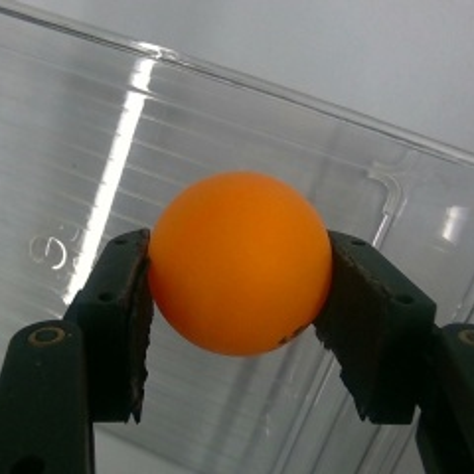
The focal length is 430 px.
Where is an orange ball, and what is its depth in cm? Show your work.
Location: (239, 249)
Endpoints: (175, 199), (302, 326)
Apparent size = √((302 − 175)² + (326 − 199)²) = 180 px
Physical size ≈ 3.4 cm
Depth = focal length × physical size ÷ apparent size = 430 × 3.4 ÷ 180 = 8.1 cm
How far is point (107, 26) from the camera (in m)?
0.176
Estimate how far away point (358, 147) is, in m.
0.164
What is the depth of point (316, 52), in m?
0.162
